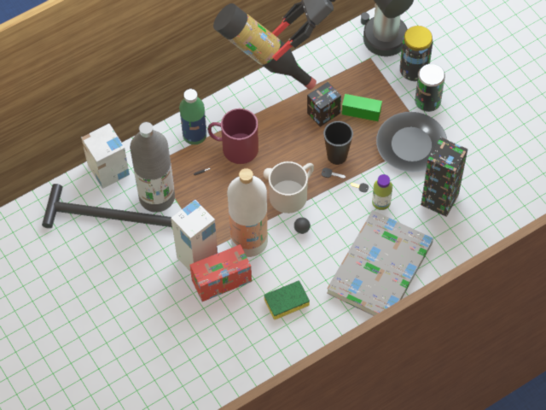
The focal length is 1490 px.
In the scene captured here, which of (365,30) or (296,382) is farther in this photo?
(365,30)

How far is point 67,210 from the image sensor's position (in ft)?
11.71

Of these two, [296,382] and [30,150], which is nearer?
[296,382]

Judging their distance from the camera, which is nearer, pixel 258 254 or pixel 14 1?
pixel 258 254

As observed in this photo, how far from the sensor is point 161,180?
3.47m

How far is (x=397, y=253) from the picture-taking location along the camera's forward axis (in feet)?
11.47

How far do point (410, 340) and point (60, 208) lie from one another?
931 mm

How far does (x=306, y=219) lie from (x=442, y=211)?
12.85 inches

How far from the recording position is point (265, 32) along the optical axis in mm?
3548

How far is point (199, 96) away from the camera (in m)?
4.38

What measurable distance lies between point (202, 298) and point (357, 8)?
1391 millimetres

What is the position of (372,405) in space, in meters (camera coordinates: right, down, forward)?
(0.227, 0.456, 3.401)

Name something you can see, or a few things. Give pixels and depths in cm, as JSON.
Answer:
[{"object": "bottle", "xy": [258, 43], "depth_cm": 353.5}, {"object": "ball", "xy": [302, 225], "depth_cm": 352.2}]

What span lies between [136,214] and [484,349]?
89.2 cm

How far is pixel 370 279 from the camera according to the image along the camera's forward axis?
3.46 m

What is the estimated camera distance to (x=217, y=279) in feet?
11.17

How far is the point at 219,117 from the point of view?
3.72m

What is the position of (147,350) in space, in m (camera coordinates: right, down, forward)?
(-0.288, 0.333, 3.410)
